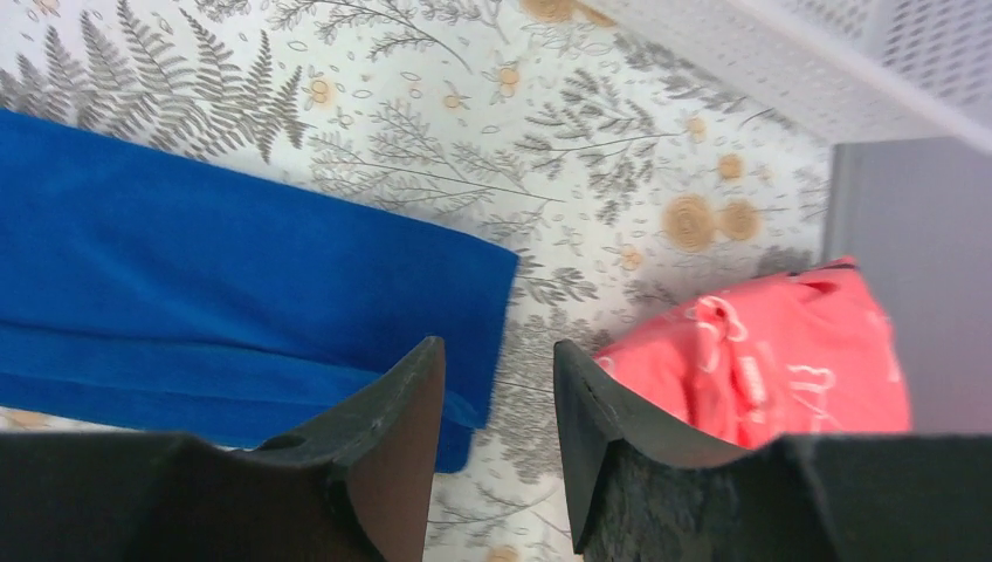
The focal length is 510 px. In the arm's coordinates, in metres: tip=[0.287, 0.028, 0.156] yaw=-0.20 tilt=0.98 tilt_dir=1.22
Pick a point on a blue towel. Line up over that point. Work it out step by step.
Blue towel: at (218, 295)
Where the gripper would land: (442, 337)
Offset right in the image ≈ -0.122 m
Offset up in the image ≈ 0.022 m
Image right, in the arm's axes = (cos(yaw), sin(yaw)) = (cos(-0.20), sin(-0.20)) = (0.980, -0.199)
Image up, in the arm's axes = (-sin(yaw), cos(yaw)) = (0.199, 0.980)
Move = offset right × image right + offset up × image up = -0.122 × (0.980, -0.199) + 0.022 × (0.199, 0.980) = (-0.115, 0.046) m
Target = tip + move = (0.287, 0.028) + (-0.115, 0.046) = (0.172, 0.074) m
Length of the move = √((-0.115)² + 0.046²) = 0.124 m
Lined up before the move (within 0.02 m)? 0.124 ≥ 0.02, so no
